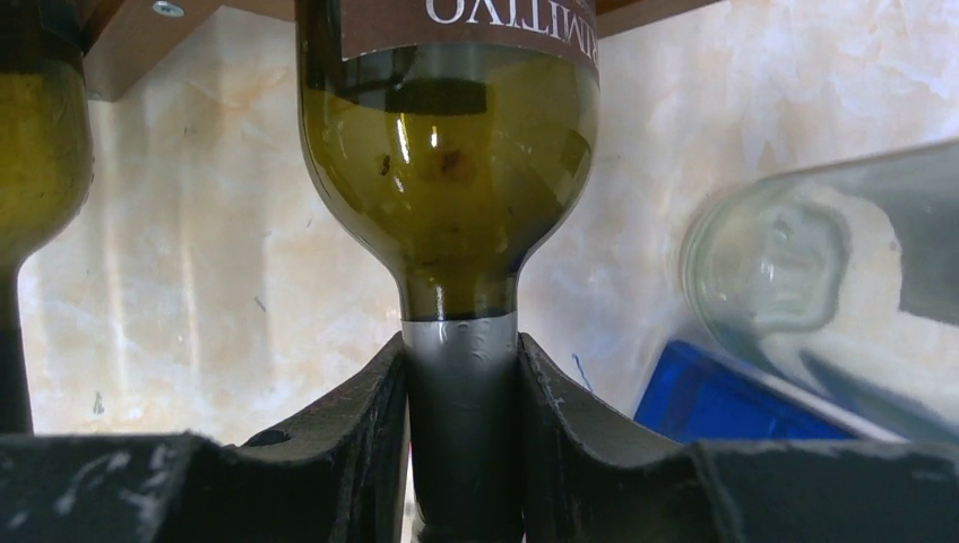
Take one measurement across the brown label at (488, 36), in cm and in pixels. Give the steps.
Actual size: about 5.7 cm
Edges: (342, 36), (596, 36)
Size in pixels = 596 - 342 = 254 px
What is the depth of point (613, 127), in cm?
21.7
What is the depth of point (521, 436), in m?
0.122
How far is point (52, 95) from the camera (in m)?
0.139
